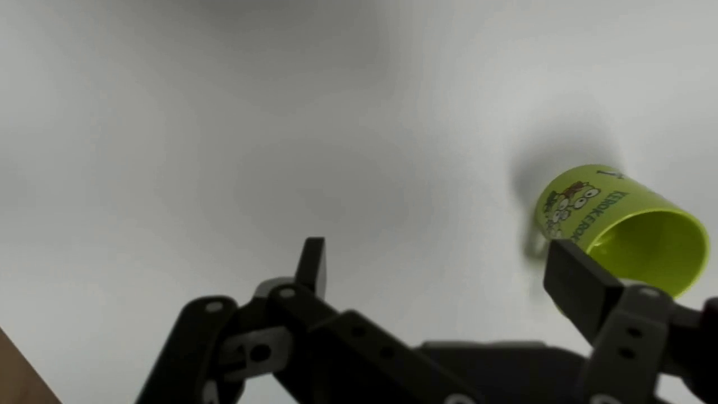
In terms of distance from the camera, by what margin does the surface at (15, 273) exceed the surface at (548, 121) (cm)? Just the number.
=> 8.4
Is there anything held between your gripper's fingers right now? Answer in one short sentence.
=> No, there is nothing between my gripper's open fingers.
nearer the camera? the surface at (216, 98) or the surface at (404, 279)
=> surface at (216, 98)
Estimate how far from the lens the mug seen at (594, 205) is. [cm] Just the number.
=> 30.3
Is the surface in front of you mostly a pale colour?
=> Yes, it's whitish grey.
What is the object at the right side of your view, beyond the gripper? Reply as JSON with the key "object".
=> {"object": "cup"}
